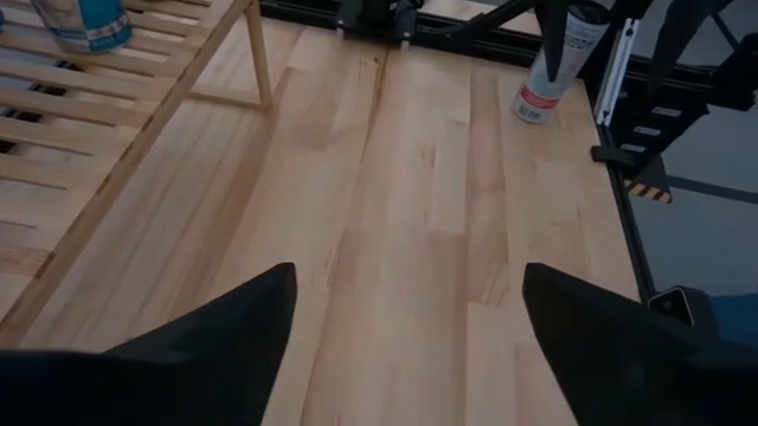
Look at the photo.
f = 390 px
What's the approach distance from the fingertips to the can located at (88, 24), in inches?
7.8 in
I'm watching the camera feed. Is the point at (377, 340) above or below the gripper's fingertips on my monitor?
below
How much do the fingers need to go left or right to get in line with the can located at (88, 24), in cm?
21.6 cm left
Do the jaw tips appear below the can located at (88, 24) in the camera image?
yes
